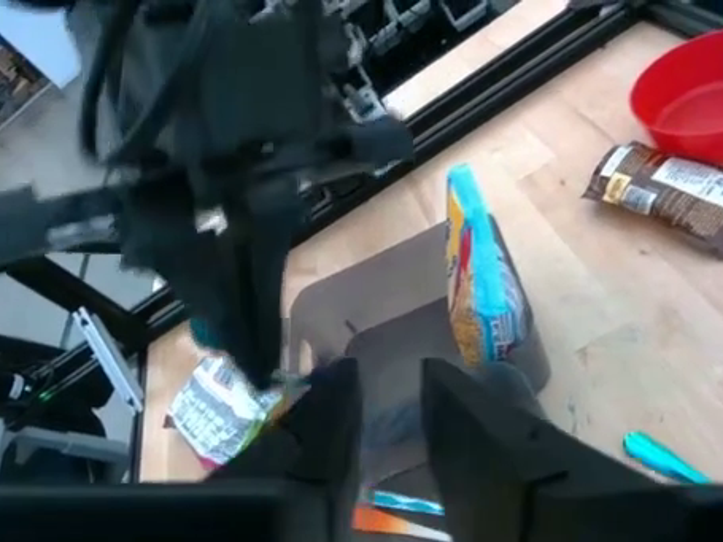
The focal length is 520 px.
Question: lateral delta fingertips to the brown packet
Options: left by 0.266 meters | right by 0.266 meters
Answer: right by 0.266 meters

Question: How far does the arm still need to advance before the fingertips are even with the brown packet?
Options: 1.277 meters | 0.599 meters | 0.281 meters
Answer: 0.281 meters

